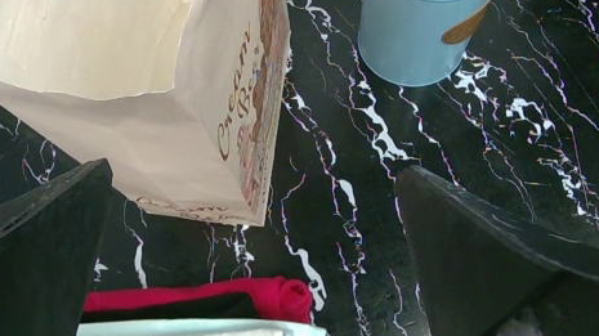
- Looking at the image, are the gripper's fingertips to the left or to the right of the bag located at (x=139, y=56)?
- Right
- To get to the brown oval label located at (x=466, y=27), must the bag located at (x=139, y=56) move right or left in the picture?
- Right
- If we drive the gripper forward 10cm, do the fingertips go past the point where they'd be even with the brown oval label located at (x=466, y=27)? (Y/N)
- N
